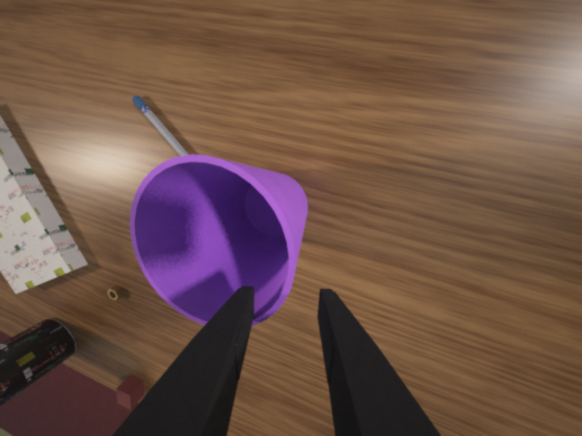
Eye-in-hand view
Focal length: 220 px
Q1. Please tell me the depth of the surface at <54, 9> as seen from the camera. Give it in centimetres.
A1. Approximately 21.0 centimeters.

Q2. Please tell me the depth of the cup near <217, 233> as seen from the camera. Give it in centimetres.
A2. Approximately 17.2 centimeters.

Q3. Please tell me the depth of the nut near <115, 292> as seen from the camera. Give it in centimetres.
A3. Approximately 28.4 centimeters.

